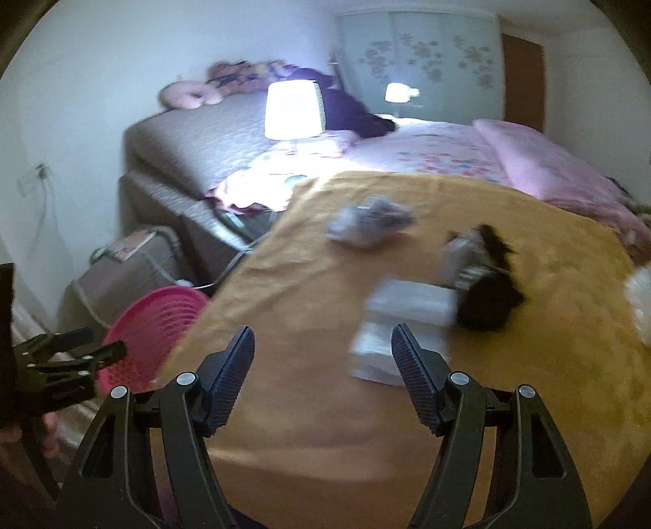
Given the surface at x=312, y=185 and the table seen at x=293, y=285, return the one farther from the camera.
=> surface at x=312, y=185
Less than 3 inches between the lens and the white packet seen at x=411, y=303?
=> no
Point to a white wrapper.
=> x=379, y=354
